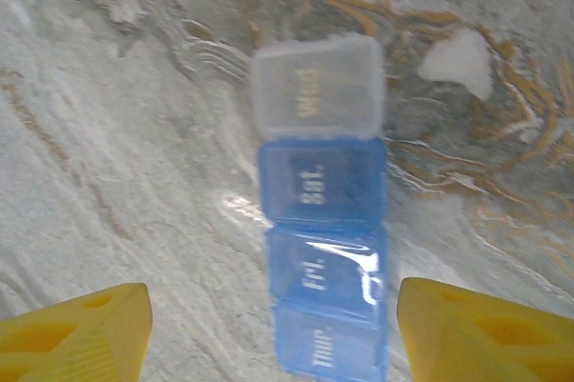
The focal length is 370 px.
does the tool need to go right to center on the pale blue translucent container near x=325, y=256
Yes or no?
yes
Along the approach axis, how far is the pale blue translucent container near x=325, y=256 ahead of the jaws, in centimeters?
2.2 centimeters
